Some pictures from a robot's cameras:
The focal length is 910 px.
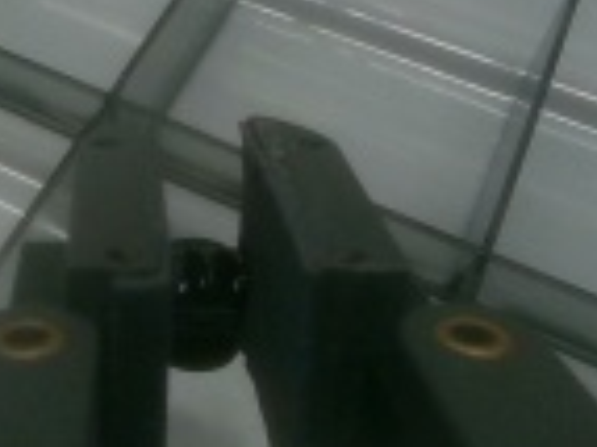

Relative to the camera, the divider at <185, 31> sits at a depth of 0.156m.
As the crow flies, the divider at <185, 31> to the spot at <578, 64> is 0.075m.
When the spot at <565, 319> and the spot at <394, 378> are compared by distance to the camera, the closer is the spot at <394, 378>.
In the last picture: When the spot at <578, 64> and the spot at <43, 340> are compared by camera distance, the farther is the spot at <578, 64>.
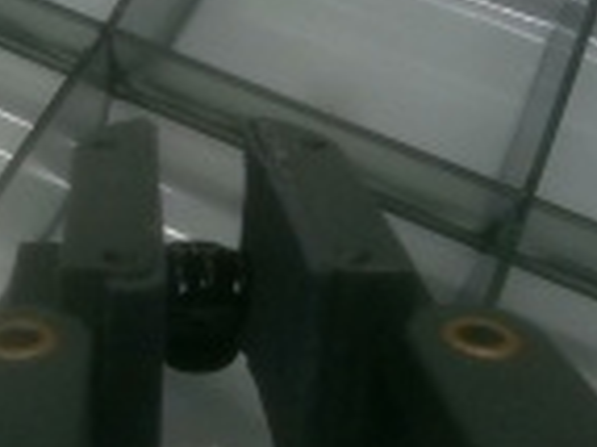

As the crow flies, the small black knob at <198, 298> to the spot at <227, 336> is 0.005m.
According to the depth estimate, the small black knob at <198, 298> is 0.096m from the camera.
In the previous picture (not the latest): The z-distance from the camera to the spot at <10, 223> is 0.149m.
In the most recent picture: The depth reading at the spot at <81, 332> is 0.069m.
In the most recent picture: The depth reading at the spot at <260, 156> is 0.093m.
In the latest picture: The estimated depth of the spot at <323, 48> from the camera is 0.152m.
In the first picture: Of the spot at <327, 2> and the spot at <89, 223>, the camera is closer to the spot at <89, 223>.
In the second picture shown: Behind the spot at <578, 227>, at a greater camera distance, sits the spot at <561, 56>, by 0.023m.
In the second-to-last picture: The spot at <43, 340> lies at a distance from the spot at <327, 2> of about 0.124m.
